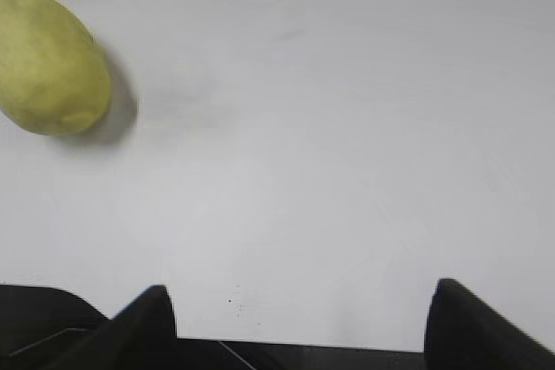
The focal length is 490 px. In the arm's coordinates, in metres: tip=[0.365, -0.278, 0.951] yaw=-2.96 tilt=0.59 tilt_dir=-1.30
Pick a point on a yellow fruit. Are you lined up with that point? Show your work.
Yellow fruit: at (45, 65)
Spot straight below the gripper: (315, 310)
Gap right in the picture: about -0.131 m
Gap up in the picture: about 0.123 m
Picture right, in the arm's axes = (cos(yaw), sin(yaw)) = (cos(-2.96), sin(-2.96)) = (-0.984, -0.181)
Picture up, in the arm's axes = (-sin(yaw), cos(yaw)) = (0.181, -0.984)
Move = gap right * picture right + gap up * picture up = -0.131 * (-0.984, -0.181) + 0.123 * (0.181, -0.984) = (0.151, -0.097) m
Goal = tip + move = (0.365, -0.278) + (0.151, -0.097) = (0.516, -0.375) m
Length of the move = sqrt(0.151^2 + (-0.097)^2) = 0.179 m
Lined up (within 0.02 m)? 0.179 >= 0.02, so no
